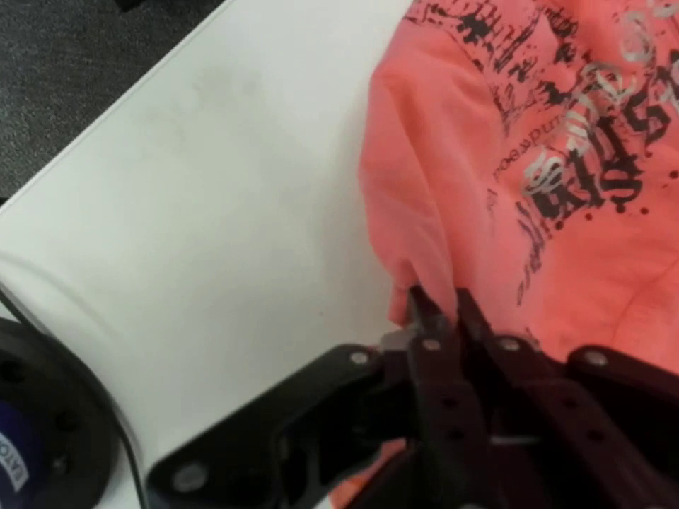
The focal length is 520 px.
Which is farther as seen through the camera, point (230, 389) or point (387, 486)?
point (230, 389)

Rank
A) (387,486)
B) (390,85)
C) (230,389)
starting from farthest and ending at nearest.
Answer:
1. (230,389)
2. (390,85)
3. (387,486)

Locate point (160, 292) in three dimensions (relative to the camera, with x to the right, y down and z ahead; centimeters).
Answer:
(-10.2, 2.2, 29.5)

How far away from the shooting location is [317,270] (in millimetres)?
296

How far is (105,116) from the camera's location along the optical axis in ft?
0.869

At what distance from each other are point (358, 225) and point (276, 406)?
192 millimetres

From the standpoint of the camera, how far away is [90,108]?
98.4cm

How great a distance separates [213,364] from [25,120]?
2.977 feet

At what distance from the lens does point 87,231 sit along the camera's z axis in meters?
0.282

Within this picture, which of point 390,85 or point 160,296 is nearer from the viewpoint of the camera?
point 390,85

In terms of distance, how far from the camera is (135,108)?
0.865ft

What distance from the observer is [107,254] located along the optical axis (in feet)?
0.940

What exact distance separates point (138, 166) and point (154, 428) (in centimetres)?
16.3

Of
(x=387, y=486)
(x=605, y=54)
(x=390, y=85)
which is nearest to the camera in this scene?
(x=387, y=486)

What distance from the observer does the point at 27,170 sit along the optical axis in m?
1.016

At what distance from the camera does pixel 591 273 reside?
0.859ft

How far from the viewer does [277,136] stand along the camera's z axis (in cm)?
27.1

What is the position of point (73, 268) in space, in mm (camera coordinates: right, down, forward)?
(-147, 8, 288)

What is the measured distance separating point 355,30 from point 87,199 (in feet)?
0.541

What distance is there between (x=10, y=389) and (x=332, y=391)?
0.838ft

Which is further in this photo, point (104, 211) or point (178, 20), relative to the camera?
point (178, 20)

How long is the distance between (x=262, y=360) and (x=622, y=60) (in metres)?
0.247

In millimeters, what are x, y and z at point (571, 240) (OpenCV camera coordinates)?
(116, -7, 258)
